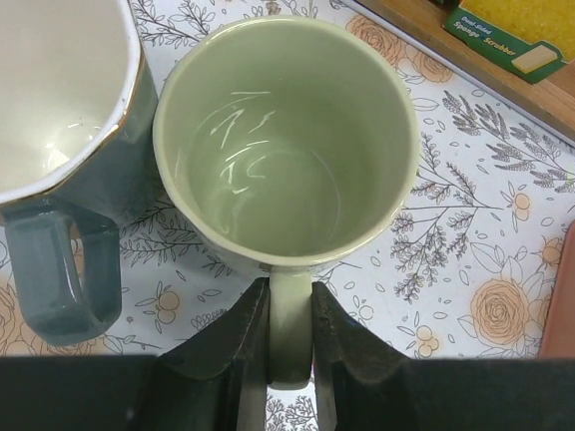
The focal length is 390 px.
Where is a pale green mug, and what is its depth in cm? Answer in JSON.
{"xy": [286, 140], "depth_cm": 17.7}
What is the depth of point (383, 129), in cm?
14.4
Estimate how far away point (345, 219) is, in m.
0.167
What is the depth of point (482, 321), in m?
0.230
